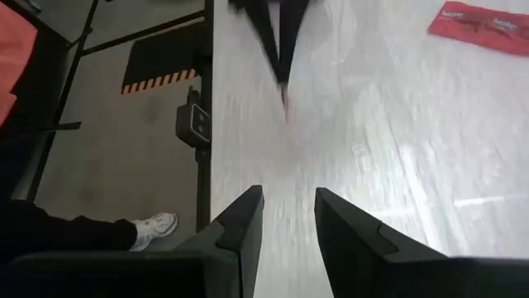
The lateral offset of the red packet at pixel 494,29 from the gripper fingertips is 260 millimetres right.
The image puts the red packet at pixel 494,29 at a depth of 315 millimetres.
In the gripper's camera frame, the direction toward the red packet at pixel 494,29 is up.
